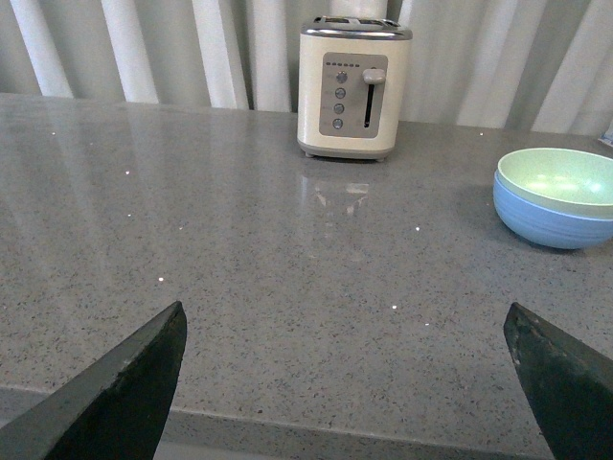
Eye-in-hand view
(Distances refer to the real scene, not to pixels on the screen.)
d(pixel x=205, y=243, pixel x=65, y=330):
0.14 m.
depth to pixel x=487, y=441:
0.22 m.
pixel x=476, y=129 depth (from camera):
0.76 m.
more remote of pixel x=205, y=243 and pixel x=65, y=330:
Pixel x=205, y=243.
pixel x=169, y=118 distance from lens:
0.76 m.
pixel x=569, y=101 depth:
0.72 m.
pixel x=316, y=115 distance from lens:
0.53 m.
Euclidean pixel x=169, y=118–pixel x=476, y=129:
0.61 m.
